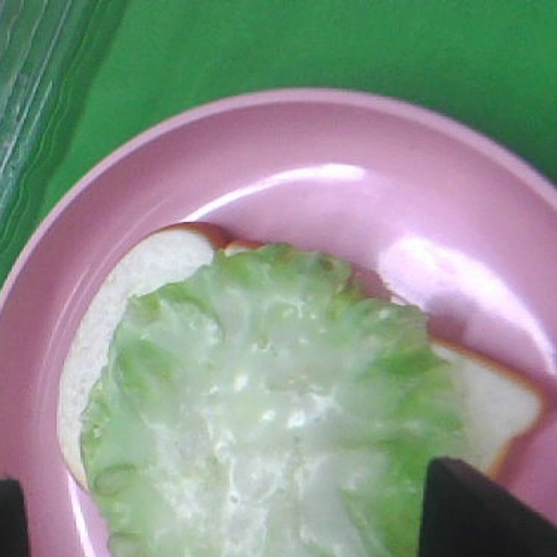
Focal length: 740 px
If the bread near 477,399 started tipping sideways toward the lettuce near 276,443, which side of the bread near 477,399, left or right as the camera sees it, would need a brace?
left
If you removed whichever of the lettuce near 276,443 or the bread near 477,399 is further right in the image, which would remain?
the lettuce
